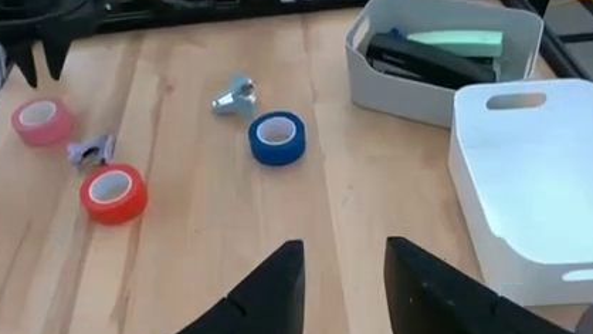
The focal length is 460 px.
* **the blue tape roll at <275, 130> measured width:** 6.0 cm.
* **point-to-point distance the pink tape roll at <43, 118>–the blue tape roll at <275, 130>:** 27.9 cm.
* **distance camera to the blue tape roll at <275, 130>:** 50.6 cm.
